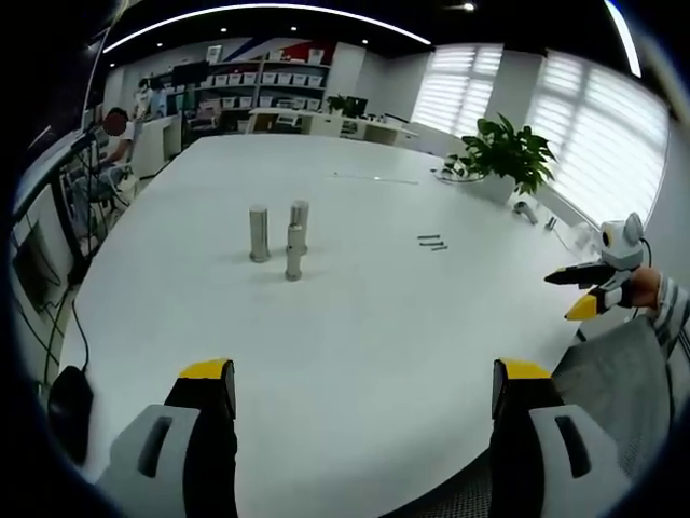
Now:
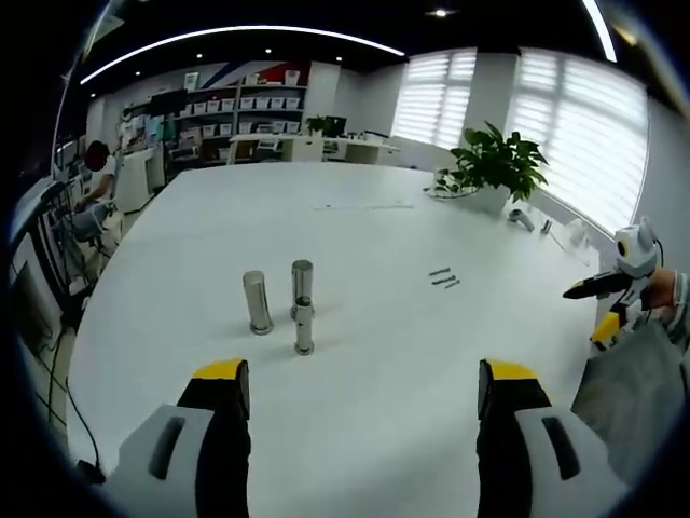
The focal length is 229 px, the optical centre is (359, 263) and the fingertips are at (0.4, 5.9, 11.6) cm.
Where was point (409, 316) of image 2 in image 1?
[391, 266]
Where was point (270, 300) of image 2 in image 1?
[270, 234]
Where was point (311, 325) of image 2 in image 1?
[301, 257]
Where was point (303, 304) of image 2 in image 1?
[295, 226]
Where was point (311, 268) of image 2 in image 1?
[307, 207]
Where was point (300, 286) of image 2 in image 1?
[296, 219]
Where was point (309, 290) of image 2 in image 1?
[304, 223]
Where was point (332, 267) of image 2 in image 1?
[330, 219]
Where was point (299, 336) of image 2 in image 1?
[289, 263]
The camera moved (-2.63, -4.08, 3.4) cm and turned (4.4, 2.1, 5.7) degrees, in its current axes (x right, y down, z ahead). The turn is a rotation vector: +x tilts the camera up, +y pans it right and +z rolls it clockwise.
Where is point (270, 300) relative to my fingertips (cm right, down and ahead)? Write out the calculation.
Same point in image 1: (270, 234)
Lens distortion: too large to triangulate
Estimated depth ≈ 24.7 cm
Right of the camera ≈ -10.3 cm
Down from the camera ≈ 4.2 cm
From the fingertips = (right, down, depth) - fingertips = (-10.3, 4.2, 24.7) - (0.4, 5.9, 11.6) = (-10.7, -1.7, 13.1) cm
Is that point where the fingertips would close? no
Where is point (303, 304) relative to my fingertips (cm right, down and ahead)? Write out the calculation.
Same point in image 1: (295, 226)
Lens distortion: small
Corrected for the turn = (295, 226) rotated by (-4.4, -2.1, -5.7) degrees = (284, 250)
Parallax in y = 250 - 304 = -54 px
Pixels from centre = 250 - 263 = -13 px
Depth = (focal length · move down - pixels from centre · move ahead) / parallax = (229 · (-4.08) - (-13) · 3.4) / (-54) = (-934.32 - (-44.2)) / (-54) = -890.12 / (-54) = 16.5 cm
Right of the camera ≈ -4.2 cm
Down from the camera ≈ 3.1 cm
From the fingertips = (right, down, depth) - fingertips = (-4.2, 3.1, 16.5) - (0.4, 5.9, 11.6) = (-4.6, -2.8, 4.9) cm
Is that point where the fingertips would close? no
